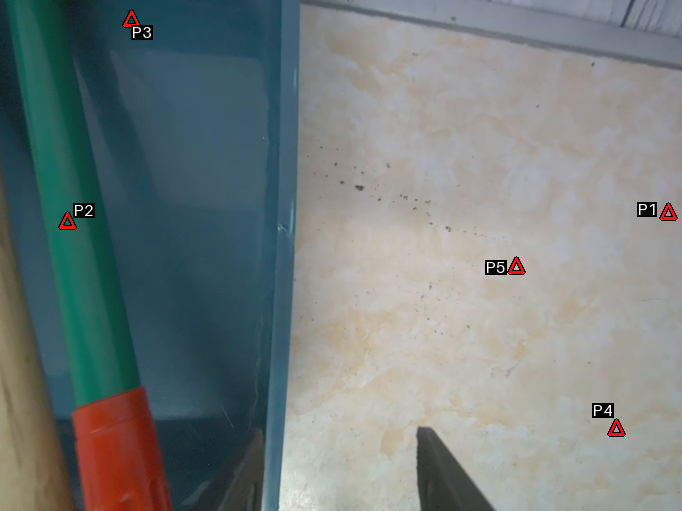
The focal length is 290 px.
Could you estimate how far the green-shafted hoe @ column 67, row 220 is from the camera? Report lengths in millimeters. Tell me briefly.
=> Maybe 124 mm.
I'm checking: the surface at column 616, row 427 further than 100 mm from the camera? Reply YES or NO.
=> YES
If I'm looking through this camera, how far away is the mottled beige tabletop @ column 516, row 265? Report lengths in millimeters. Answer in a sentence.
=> The mottled beige tabletop @ column 516, row 265 sits about 211 mm away.
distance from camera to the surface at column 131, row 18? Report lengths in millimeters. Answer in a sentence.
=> The surface at column 131, row 18 sits about 181 mm away.
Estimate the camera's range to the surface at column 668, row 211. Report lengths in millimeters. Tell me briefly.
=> Looks like 225 mm.
